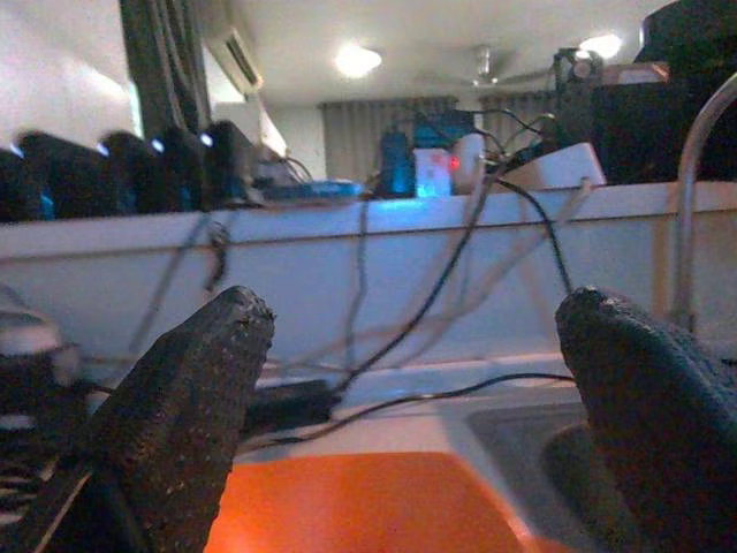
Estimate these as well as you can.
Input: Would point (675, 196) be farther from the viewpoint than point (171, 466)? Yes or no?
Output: yes
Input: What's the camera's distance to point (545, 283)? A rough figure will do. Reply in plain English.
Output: Point (545, 283) sits about 54 cm away.
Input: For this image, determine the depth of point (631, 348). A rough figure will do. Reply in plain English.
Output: 7 cm or so.
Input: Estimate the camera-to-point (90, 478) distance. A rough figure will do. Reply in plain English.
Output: Estimated at 5 cm.
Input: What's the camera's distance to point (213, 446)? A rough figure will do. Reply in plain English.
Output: It's about 7 cm away.
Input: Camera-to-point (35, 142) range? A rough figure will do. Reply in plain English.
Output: I'd estimate 53 cm.
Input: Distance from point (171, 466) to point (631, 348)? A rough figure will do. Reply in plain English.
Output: About 7 cm, straight-line.
